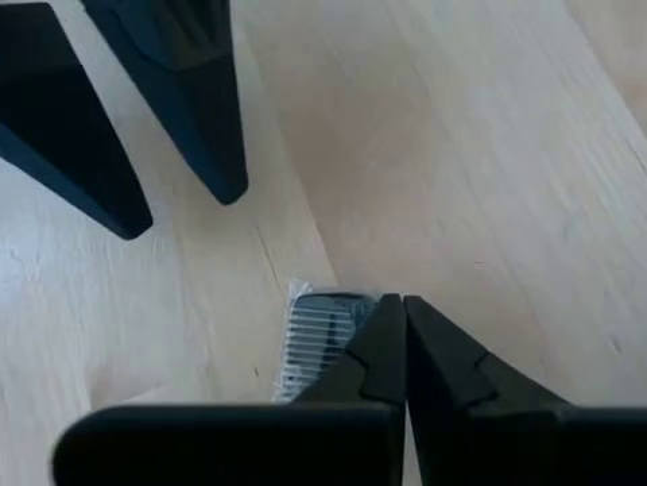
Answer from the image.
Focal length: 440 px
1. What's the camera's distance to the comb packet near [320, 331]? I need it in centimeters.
12.9 cm
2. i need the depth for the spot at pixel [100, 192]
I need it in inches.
5.1 in
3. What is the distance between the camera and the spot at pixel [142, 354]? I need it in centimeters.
14.9 cm
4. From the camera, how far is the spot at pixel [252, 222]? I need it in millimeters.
143 mm
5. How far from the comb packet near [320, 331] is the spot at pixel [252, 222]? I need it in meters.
0.042 m
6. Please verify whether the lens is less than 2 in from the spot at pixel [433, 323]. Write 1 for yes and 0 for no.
0
